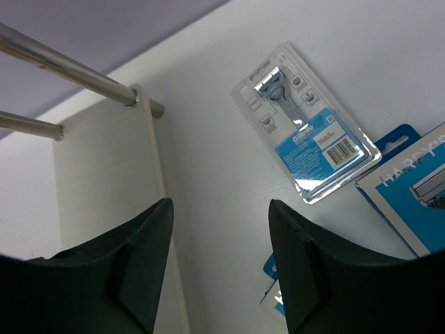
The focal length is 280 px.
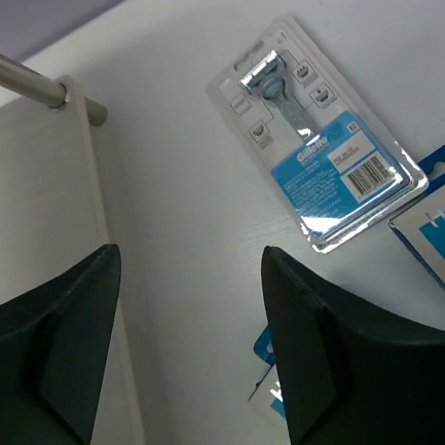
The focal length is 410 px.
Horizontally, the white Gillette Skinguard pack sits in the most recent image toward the right.
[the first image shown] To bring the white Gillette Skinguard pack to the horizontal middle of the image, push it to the left.
